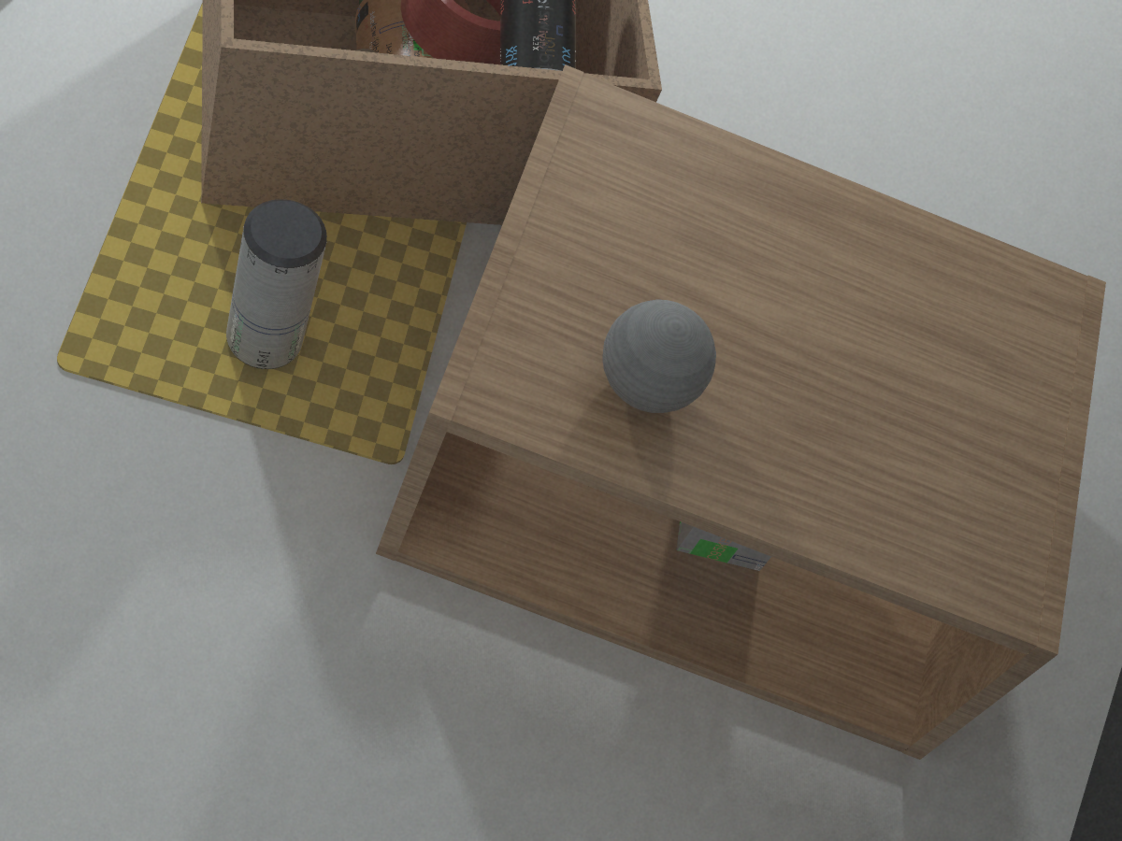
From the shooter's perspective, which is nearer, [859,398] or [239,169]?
[859,398]

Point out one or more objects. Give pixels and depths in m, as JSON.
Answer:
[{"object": "can", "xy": [275, 282], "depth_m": 1.109}]

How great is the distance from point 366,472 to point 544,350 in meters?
0.208

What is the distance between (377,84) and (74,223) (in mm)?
246

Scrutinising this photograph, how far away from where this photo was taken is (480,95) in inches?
46.63

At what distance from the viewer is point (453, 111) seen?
1.196m

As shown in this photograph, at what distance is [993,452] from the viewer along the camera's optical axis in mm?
1089

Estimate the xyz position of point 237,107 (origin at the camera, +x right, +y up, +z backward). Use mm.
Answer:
(-219, 212, -1171)

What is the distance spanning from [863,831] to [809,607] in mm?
156

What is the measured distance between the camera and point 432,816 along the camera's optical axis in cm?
108.1

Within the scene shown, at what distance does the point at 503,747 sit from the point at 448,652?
2.85 inches

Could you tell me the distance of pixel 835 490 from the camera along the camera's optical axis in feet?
3.427

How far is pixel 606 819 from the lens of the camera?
110.9cm

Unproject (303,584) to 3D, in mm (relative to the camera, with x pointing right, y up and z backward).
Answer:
(-169, -108, -1136)

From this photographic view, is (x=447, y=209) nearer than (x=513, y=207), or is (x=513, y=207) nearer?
(x=513, y=207)

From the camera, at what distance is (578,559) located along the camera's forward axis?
3.877 ft

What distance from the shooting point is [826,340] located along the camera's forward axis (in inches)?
43.28
